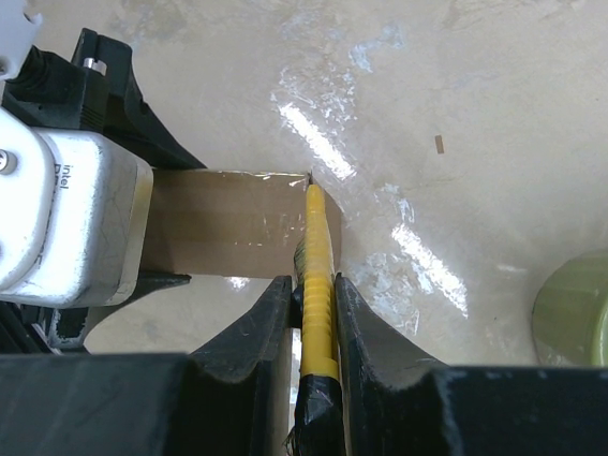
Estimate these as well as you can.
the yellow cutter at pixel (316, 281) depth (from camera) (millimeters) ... 126
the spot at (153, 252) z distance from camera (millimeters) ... 246
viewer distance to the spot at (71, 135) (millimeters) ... 98
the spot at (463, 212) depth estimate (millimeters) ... 394
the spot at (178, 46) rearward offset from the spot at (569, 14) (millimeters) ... 70
